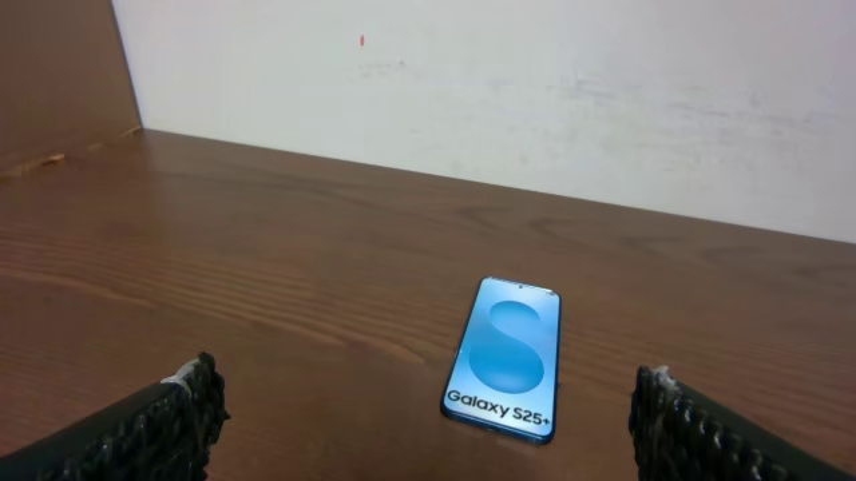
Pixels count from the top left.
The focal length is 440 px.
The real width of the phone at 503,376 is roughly 0.073 meters.
